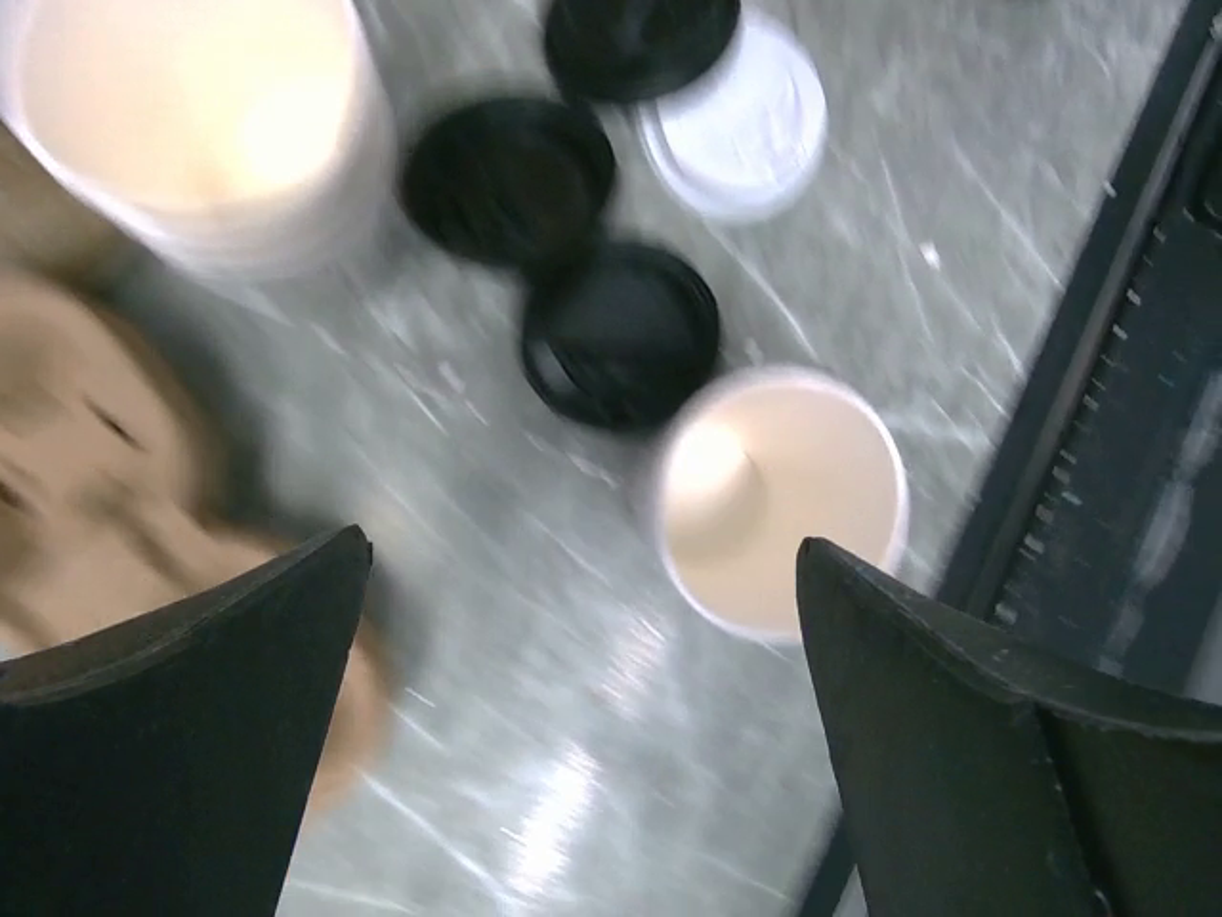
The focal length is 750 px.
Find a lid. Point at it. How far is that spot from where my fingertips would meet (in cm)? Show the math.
Where the fingertips would meet: at (578, 552), depth ≈ 14.9 cm
Lid: at (625, 52), depth ≈ 31.5 cm
Forward = object depth − fingertip depth = 31.5 − 14.9 = 16.6 cm
Right of the fingertips ≈ 1.3 cm
Down from the fingertips ≈ -19.2 cm
Straight-line distance = √(forward² + right² + down²) = √(16.6² + 1.3² + (-19.2)²) = 25.4 cm
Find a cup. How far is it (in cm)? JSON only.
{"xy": [722, 482], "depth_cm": 35.3}
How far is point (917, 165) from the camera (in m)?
0.37
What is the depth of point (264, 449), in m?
0.32
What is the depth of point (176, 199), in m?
0.19
